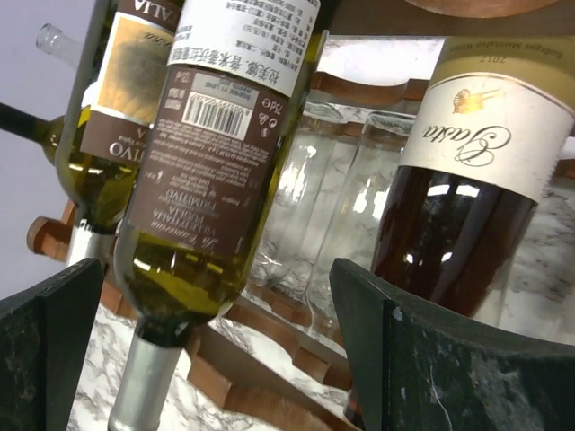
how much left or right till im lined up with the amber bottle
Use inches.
Right: 5.1 in
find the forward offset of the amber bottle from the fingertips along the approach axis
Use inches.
2.3 in
